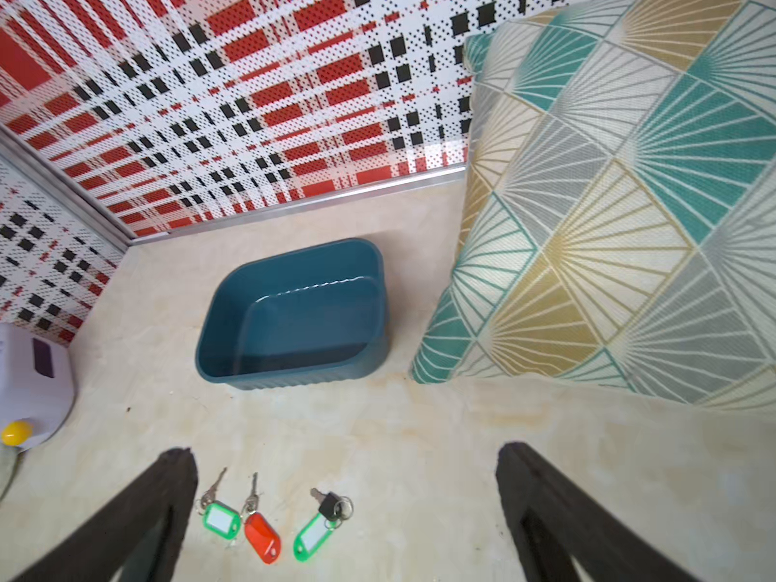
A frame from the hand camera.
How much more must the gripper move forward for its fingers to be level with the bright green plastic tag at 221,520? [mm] 145 millimeters
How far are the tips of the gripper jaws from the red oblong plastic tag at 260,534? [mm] 307 millimeters
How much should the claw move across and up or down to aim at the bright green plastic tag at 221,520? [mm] 133 millimeters to the left, 279 millimeters down
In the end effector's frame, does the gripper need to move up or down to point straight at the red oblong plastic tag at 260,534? down
